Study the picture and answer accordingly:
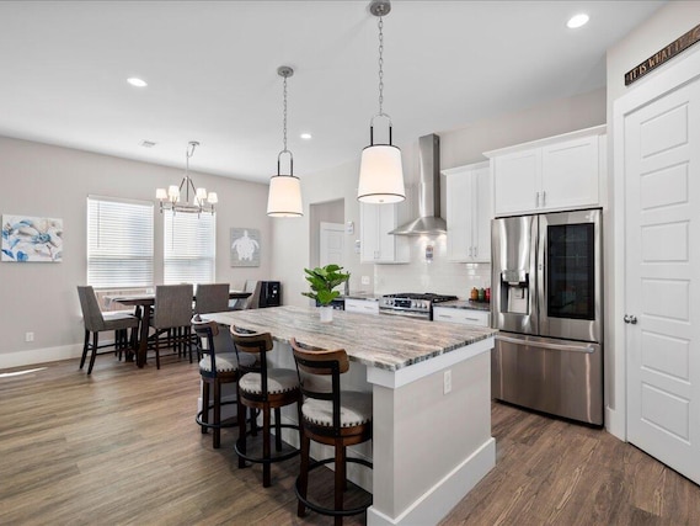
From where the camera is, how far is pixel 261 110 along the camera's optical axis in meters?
4.01

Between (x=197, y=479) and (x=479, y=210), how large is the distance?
3.49 meters

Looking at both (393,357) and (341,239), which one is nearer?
(393,357)

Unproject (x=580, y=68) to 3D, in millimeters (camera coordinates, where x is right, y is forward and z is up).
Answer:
(1921, 3145, 1623)

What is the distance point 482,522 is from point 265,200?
656 cm

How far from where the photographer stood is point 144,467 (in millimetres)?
2487

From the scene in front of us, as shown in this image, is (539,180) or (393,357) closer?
(393,357)

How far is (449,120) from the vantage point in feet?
14.2

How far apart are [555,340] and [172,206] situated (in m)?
4.76

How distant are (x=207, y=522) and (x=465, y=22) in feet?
11.1

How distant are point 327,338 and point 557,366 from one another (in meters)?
2.14

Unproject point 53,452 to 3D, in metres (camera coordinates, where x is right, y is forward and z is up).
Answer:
(-2.09, 2.70, -1.33)

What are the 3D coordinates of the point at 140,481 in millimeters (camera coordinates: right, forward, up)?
(-1276, 2334, -1329)

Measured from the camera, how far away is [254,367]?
2392mm

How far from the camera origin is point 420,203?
15.7 feet

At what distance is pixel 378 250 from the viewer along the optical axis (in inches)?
205

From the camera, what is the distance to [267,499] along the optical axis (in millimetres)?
2137

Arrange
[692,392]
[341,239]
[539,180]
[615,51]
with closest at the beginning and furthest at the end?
[692,392] < [615,51] < [539,180] < [341,239]

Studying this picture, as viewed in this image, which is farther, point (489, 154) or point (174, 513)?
point (489, 154)

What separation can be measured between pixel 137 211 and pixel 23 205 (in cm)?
132

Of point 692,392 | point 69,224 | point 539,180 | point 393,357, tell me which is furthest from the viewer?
point 69,224

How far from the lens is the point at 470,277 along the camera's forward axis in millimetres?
4460

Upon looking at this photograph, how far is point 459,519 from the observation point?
1969 mm
